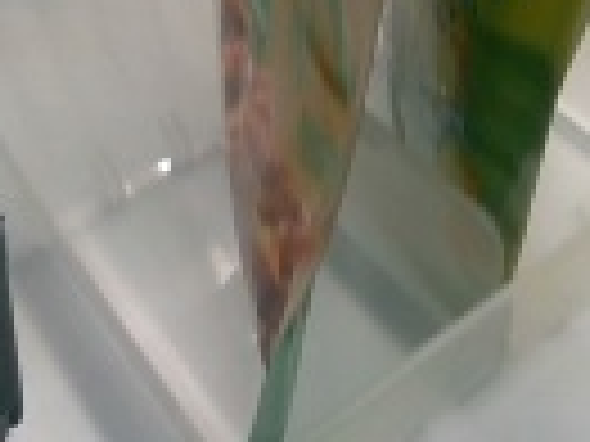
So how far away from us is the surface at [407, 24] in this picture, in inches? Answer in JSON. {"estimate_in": 9.3}
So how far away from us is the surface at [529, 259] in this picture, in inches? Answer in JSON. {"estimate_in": 11.2}
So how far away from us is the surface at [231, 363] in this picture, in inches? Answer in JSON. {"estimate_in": 10.9}
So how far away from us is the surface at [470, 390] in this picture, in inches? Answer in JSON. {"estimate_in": 9.9}
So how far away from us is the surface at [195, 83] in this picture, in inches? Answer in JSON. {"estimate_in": 12.3}
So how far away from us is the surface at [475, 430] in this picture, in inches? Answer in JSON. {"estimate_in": 9.9}
